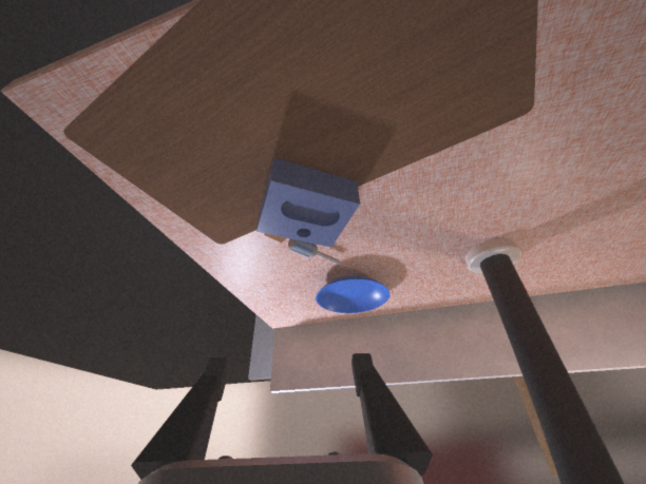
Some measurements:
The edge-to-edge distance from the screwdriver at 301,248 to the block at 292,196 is 3.4 cm.
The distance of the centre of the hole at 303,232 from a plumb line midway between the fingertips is 17.4 cm.
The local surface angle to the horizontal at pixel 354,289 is 0 deg.
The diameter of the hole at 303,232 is 2.1 cm.
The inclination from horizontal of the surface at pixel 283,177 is 89 deg.
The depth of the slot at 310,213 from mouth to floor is 1.0 cm.
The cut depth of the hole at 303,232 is 1.1 cm.
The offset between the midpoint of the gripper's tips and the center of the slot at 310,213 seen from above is 13.3 cm.
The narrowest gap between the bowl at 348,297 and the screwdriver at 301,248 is 4.1 cm.
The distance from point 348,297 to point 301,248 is 24.6 cm.
